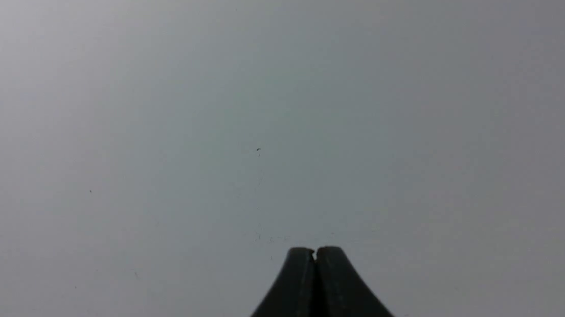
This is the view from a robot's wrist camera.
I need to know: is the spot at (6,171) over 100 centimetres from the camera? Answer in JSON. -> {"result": false}
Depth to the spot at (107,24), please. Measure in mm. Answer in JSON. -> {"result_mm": 528}
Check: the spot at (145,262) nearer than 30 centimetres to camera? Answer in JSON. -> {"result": false}
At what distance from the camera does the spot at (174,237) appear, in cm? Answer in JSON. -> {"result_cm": 52}
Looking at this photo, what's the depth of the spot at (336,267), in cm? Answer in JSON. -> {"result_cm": 10}
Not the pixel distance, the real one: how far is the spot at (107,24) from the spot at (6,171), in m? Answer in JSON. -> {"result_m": 0.21}
